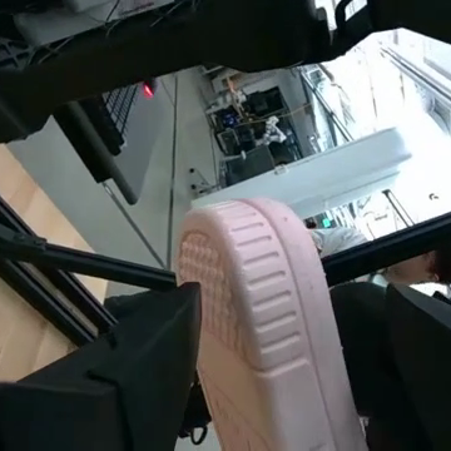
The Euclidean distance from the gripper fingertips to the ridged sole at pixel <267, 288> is 0.5 inches.
